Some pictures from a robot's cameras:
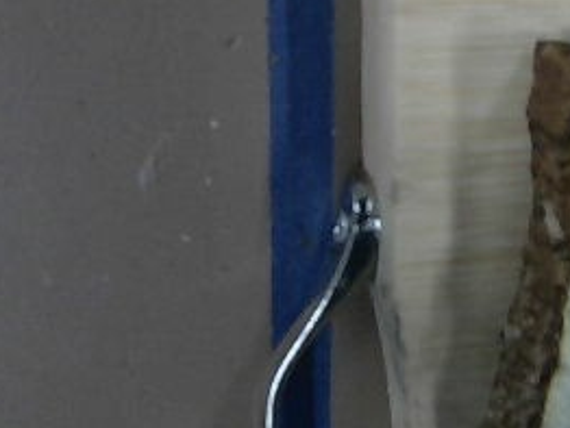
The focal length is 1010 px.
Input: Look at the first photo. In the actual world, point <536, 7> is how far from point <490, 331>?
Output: 5.1cm
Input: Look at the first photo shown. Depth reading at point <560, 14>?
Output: 13.9cm
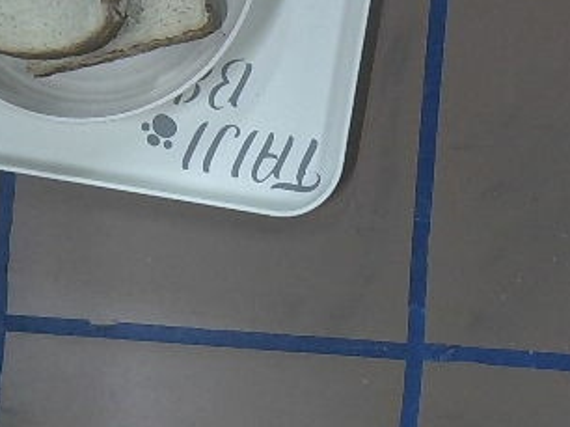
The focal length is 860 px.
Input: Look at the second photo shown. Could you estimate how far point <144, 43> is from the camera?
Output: 49.3cm
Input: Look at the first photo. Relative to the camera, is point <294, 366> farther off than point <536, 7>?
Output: yes
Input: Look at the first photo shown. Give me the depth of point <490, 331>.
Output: 15.5cm
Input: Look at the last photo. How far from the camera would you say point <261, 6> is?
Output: 50.9cm
